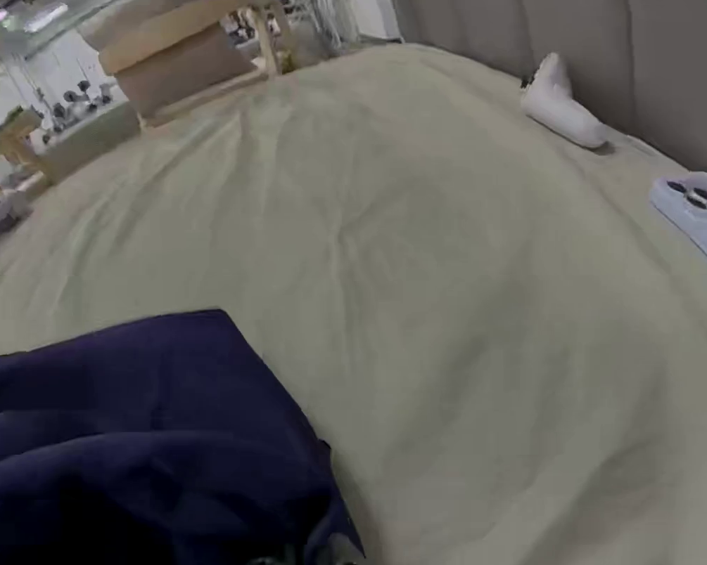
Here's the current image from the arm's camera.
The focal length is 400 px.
Depth-wise, of pixel (633, 460) and pixel (153, 275), the nearer is pixel (633, 460).
Pixel (360, 164) lies at roughly 31.4 centimeters from the camera.
When pixel (606, 106) and pixel (387, 424) are compared by distance to the camera, the closer is pixel (387, 424).
The camera sees pixel (629, 419) at a depth of 12.1 centimeters.
